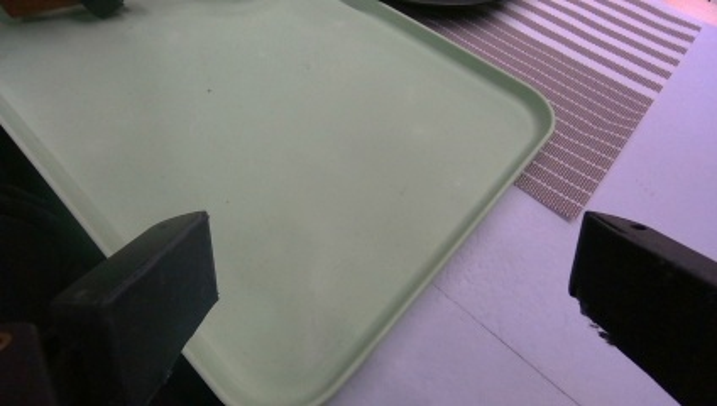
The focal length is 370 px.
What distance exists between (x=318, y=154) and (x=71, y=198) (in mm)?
141

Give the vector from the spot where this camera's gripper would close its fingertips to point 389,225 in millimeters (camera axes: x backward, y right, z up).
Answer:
(-95, 9, -4)

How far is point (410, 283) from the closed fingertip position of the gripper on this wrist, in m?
0.086

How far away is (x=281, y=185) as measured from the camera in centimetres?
21.7

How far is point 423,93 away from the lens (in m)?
0.264

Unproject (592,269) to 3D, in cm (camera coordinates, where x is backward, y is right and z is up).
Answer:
(-8.7, 5.6, -1.6)

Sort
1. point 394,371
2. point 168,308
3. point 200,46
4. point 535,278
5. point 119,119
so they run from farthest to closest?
point 200,46 > point 119,119 > point 535,278 > point 394,371 > point 168,308

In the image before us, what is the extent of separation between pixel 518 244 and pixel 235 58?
9.26 inches

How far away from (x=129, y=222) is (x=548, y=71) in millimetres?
314

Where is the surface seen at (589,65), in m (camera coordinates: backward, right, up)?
(-0.300, 0.192, 0.114)

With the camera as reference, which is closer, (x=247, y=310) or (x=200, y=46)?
(x=247, y=310)

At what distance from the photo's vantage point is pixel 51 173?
211mm

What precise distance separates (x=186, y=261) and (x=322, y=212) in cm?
13.3

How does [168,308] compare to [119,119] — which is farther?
[119,119]

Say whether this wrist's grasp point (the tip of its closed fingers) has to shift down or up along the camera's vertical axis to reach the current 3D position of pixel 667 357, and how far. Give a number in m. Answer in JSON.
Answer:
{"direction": "down", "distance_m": 0.021}

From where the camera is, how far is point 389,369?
170mm

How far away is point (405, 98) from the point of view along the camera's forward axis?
10.24 inches

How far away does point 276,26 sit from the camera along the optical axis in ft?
0.975

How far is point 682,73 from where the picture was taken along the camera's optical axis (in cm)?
30.4

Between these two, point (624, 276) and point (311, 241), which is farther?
point (311, 241)

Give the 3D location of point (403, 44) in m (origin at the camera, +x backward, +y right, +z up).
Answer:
(-0.291, 0.037, 0.126)

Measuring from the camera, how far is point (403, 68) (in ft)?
0.909

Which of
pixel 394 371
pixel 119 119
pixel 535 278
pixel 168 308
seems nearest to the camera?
pixel 168 308

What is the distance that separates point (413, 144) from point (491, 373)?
0.138 m

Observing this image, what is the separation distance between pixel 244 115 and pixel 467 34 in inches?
7.81

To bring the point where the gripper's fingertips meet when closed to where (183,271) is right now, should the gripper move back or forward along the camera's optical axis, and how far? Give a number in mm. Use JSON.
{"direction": "back", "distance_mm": 36}

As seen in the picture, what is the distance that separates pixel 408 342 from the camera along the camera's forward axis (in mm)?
177
